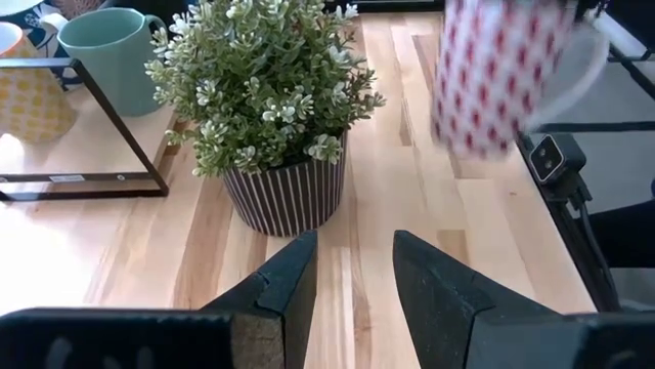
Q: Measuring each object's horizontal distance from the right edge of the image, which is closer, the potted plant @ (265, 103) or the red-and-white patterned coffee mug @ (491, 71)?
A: The red-and-white patterned coffee mug
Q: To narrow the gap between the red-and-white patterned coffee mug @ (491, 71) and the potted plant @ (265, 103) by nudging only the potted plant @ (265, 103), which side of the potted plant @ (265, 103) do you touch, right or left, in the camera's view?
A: Left
